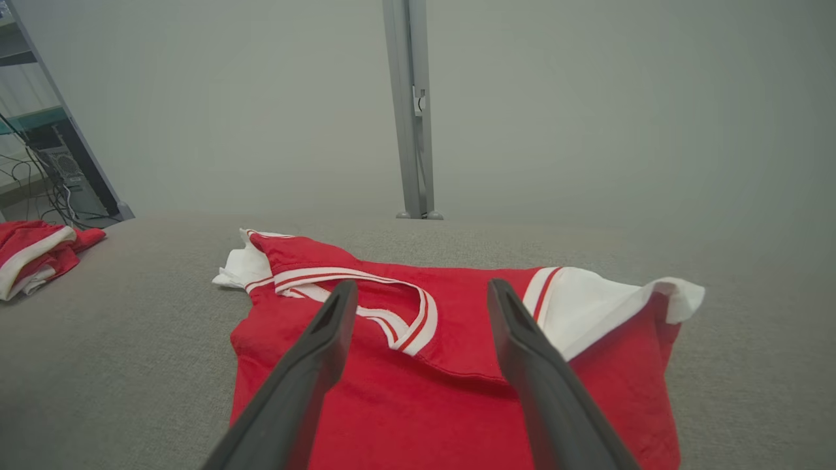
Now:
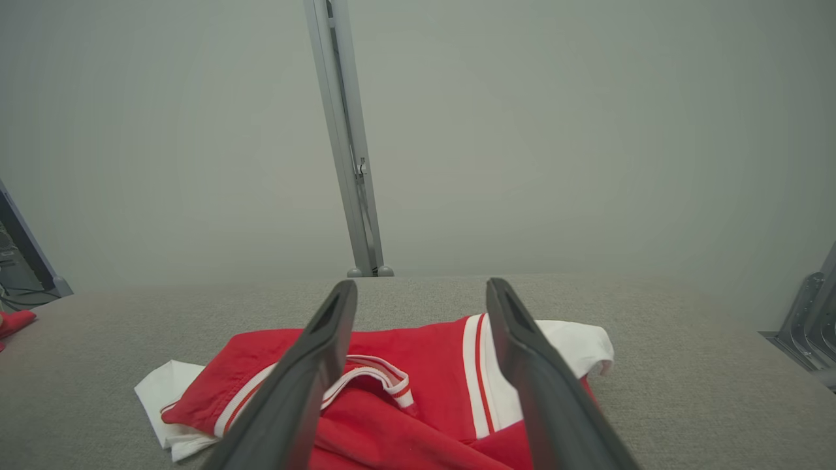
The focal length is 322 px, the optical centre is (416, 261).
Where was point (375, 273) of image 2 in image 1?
[424, 218]
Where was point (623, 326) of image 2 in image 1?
[716, 293]
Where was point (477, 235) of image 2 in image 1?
[539, 185]
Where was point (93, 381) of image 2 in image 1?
[163, 297]
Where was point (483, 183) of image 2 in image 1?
[554, 126]
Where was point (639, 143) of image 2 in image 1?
[747, 89]
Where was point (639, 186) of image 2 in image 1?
[737, 141]
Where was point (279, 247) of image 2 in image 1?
[329, 185]
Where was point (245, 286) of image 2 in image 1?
[302, 219]
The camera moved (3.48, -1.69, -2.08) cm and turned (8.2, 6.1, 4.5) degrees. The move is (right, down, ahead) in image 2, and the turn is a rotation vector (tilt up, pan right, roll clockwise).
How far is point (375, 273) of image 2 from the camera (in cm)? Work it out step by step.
Match in image 1: (424, 218)
Lens distortion: small
Without the rotation = (424, 218) rotated by (-8.2, -6.1, -4.5) degrees = (388, 265)
Parallax in x = 388 − 375 = 13 px
Pixels from centre = 388 − 416 = -28 px
Depth = (focal length × move right − pixels from centre × move ahead) ÷ parallax = (322 × 3.48 − (-28) × (-2.08)) ÷ 13 = (1120.56 − 58.24) ÷ 13 = 1062.32 ÷ 13 = 81.7 cm
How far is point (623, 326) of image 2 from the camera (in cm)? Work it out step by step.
Match in image 1: (716, 293)
Lens distortion: too large to triangulate
Depth by eye ≈ 34.0 cm
